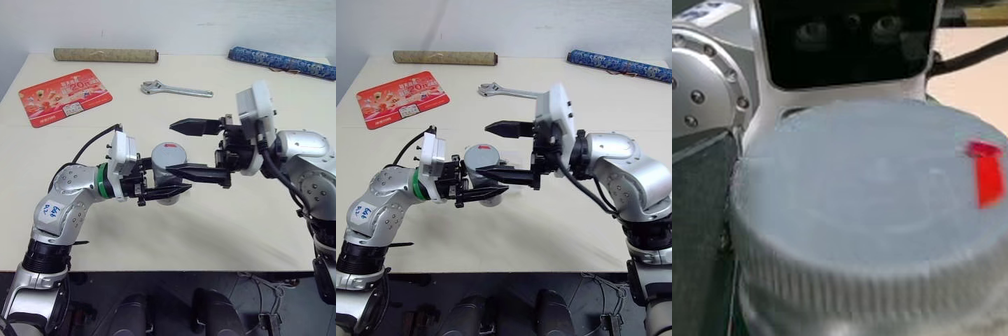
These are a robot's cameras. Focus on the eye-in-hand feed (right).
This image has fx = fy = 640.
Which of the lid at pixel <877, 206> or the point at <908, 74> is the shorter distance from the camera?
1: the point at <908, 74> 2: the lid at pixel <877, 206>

2

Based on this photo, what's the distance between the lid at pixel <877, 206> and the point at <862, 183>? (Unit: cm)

0.6 cm

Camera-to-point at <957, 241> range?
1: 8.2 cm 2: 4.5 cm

1

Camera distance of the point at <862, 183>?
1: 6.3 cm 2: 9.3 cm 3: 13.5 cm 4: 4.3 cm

2

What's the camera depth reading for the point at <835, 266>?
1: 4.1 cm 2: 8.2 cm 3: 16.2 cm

2

